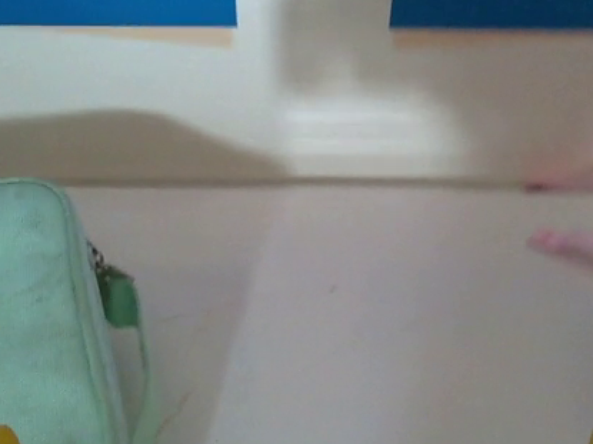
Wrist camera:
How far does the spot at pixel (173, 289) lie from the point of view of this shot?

390 mm

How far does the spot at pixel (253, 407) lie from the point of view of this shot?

309 mm

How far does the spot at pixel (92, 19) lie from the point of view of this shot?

456 mm

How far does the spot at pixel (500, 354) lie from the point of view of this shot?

343 mm

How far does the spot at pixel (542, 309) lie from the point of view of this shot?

375 mm

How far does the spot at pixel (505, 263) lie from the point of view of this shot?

417 mm

